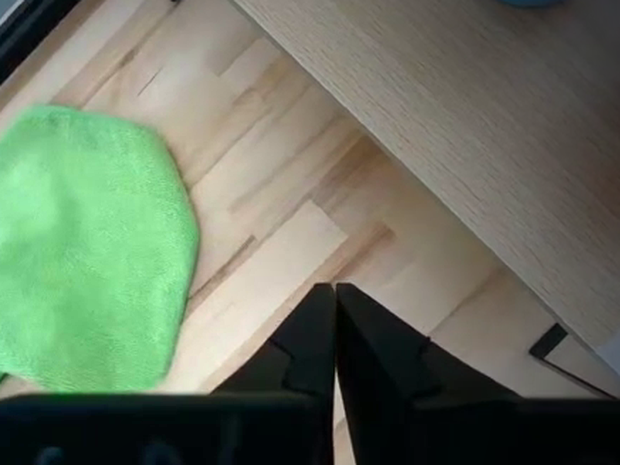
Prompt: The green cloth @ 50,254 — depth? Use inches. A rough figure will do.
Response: Estimated at 13 inches.

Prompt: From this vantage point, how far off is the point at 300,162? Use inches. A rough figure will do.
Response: Somewhere near 14 inches.

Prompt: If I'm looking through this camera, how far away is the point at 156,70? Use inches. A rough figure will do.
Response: The depth is 14 inches.

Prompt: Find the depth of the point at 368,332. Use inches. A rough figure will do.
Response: About 3 inches.

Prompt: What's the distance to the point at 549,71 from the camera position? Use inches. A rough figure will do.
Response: The point at 549,71 sits about 8 inches away.

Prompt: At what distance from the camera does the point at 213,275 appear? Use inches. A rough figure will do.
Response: 14 inches, roughly.

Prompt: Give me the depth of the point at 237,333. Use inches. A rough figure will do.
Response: Roughly 14 inches.

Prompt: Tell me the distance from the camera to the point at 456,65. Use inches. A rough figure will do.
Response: I'd estimate 8 inches.

